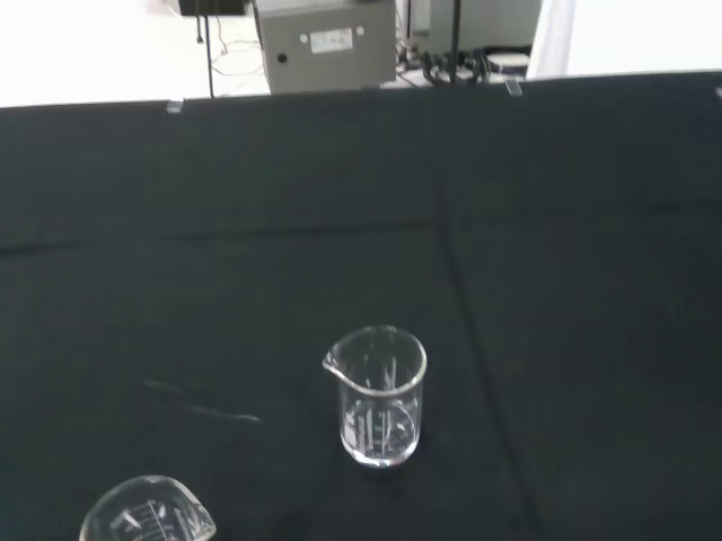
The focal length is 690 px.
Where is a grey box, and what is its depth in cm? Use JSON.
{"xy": [327, 43], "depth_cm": 223.7}
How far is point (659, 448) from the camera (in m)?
0.56
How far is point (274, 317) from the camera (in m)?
0.68
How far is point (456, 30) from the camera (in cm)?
242.1
